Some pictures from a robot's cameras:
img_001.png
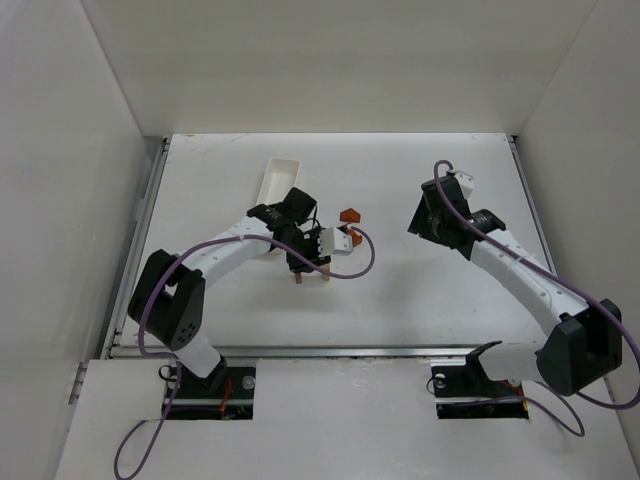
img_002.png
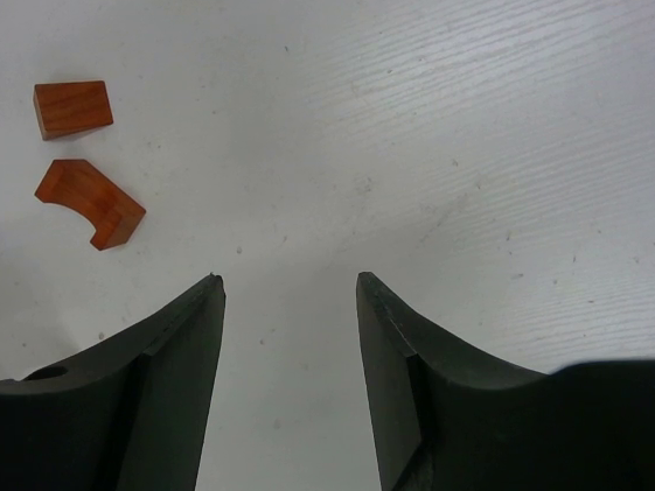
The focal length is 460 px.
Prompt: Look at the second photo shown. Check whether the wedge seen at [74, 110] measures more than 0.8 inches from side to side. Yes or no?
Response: yes

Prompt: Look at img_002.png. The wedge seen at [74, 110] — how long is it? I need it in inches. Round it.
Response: 2

